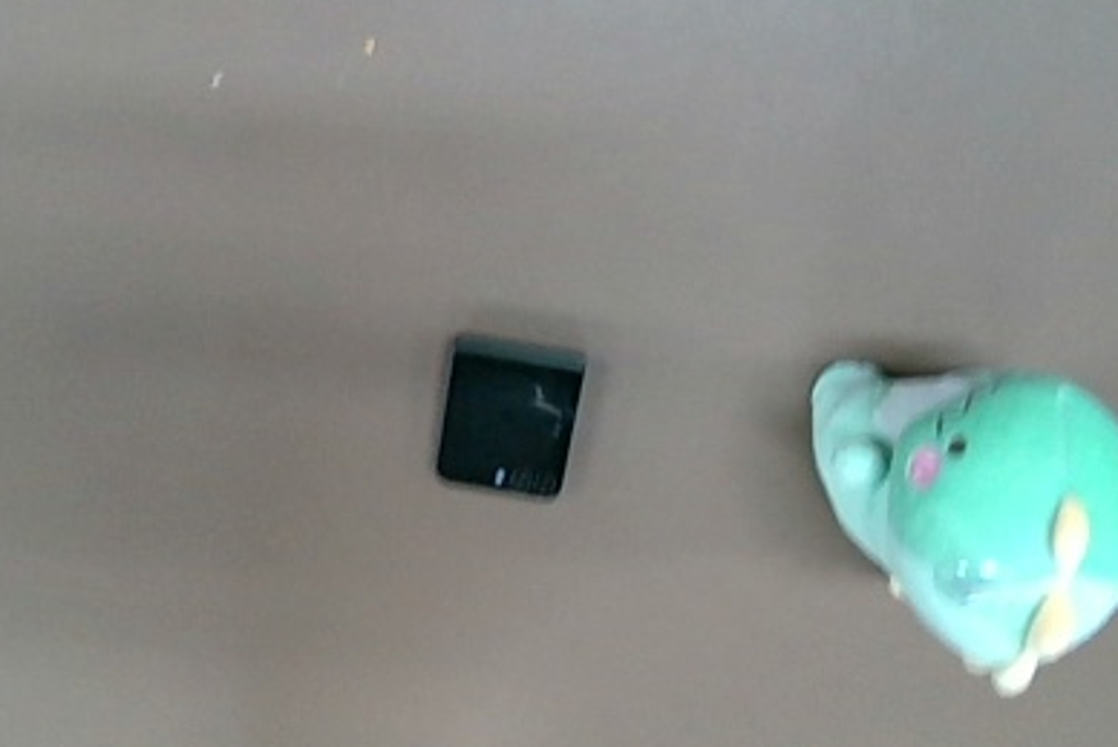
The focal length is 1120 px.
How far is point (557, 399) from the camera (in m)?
0.60
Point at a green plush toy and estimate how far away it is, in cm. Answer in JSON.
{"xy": [992, 488], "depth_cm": 44.1}
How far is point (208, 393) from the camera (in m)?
0.62
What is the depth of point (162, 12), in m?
0.56
